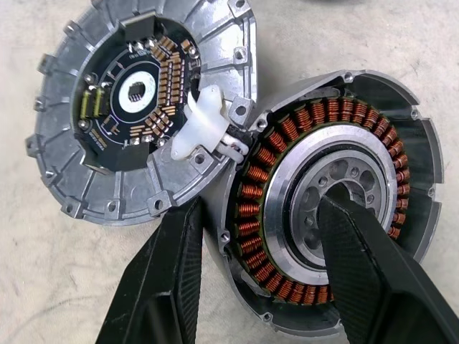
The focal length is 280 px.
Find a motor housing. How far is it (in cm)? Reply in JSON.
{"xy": [288, 188], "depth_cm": 9.3}
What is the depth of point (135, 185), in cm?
9.2
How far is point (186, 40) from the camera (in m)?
0.098
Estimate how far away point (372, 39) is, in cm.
13.8
